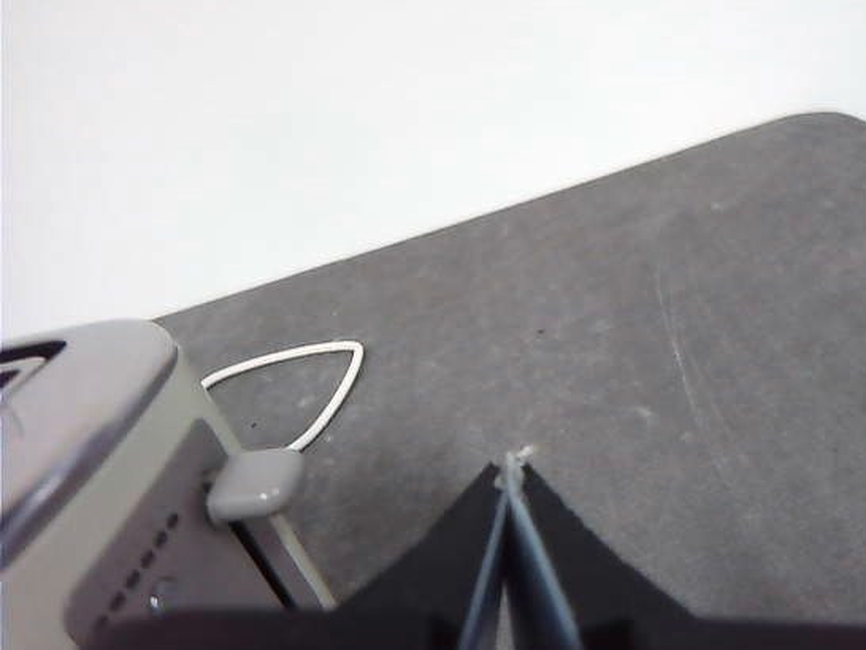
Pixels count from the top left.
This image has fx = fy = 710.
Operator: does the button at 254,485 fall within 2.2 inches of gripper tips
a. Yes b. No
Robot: b.
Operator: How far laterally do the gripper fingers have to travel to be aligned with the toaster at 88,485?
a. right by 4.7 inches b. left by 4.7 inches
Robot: b.
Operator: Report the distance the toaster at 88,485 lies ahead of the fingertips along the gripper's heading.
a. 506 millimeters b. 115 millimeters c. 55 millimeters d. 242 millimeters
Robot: c.
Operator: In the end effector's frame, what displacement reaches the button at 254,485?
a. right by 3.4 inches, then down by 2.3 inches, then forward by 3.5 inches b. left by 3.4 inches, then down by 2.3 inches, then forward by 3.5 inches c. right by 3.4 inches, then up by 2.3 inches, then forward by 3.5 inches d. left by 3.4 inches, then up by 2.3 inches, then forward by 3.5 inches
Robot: b.
